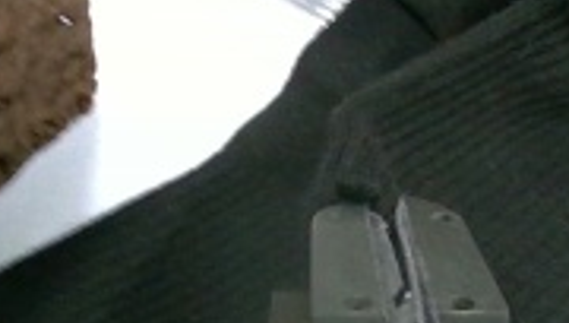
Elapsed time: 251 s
(1) Point <105, 121>: more than 20 centimetres from the lens or not? (yes/no)
Solution: No.
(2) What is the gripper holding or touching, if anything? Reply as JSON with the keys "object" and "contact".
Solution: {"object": "dark ribbed fabric", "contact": "appears to be pinched between the jaw tips"}
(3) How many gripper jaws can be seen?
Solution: Two jaws
(4) Work out how far the point at <169, 308> is from the camera's viewpoint. No need to be exact. Don't use digits.
Solution: Twelve centimetres.
(5) So how far away from us is point <279, 273> in this picture? No need to be exact. Don't use digits.
Solution: Thirteen centimetres.
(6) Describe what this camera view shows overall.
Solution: A gray gripper comes in from the bottom right, over dark ribbed fabric that fills much of the view. At the upper left there is a bright white area, with a rough brown surface at the far left edge. The picture is somewhat blurry.
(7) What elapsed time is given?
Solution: 251 s
